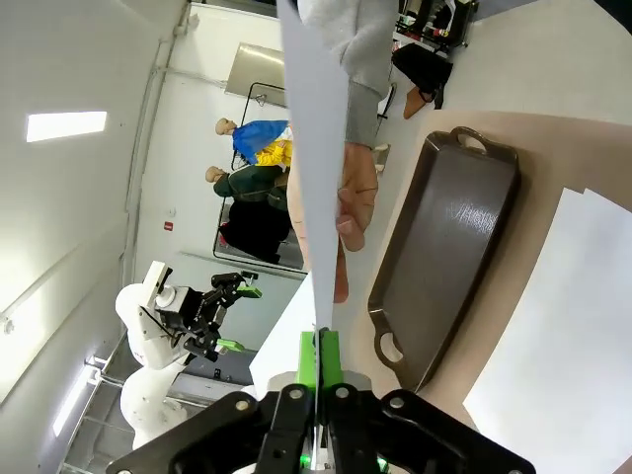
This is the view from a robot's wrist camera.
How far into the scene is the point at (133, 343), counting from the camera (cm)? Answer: 61.5cm.
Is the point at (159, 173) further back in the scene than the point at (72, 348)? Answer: Yes.
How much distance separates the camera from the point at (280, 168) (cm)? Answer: 328.1cm.
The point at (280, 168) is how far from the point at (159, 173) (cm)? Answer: 168.3cm.
